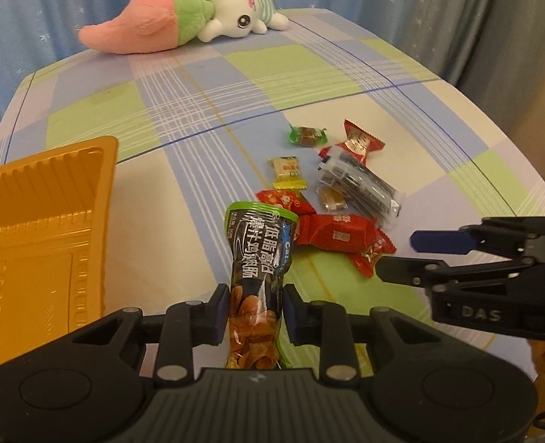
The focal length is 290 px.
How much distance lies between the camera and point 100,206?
173 mm

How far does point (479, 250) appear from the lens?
175 millimetres

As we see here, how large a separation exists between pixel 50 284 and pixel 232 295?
18.3 cm

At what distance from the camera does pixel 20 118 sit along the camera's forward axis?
1.045 ft

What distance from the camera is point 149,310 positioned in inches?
7.90

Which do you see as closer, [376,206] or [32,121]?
[376,206]

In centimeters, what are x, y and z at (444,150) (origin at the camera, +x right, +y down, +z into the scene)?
(23.3, -9.5, 33.2)

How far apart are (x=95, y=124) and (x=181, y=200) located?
7.36 inches

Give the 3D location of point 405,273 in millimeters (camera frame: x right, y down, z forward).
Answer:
(88, 34, 175)

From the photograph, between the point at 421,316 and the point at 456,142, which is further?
the point at 456,142

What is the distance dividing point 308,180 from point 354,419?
250mm

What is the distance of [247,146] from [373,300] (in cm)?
19.9

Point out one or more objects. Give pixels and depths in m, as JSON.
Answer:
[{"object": "orange tray", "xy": [33, 223], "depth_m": 0.224}]

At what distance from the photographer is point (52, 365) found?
5.0 cm

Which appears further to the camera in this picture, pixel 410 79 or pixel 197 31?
pixel 410 79

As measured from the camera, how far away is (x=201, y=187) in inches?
10.53

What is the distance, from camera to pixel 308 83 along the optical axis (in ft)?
1.245

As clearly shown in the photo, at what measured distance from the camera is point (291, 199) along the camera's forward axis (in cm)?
24.0
